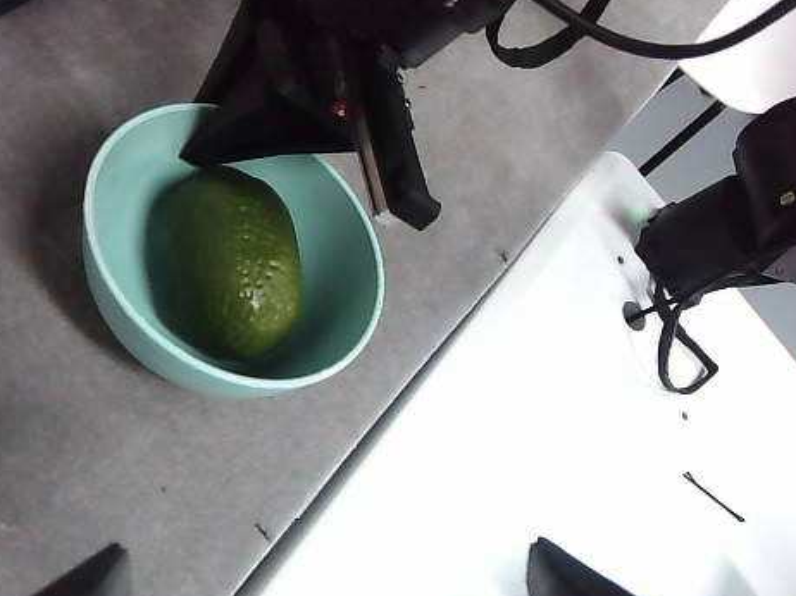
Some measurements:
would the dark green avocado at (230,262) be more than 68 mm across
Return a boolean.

false

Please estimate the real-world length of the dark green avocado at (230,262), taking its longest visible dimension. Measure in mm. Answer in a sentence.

I'd say 78 mm.

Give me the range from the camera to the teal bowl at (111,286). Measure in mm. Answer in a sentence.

The teal bowl at (111,286) sits about 267 mm away.

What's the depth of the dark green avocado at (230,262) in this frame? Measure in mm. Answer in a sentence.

Its depth is about 294 mm.

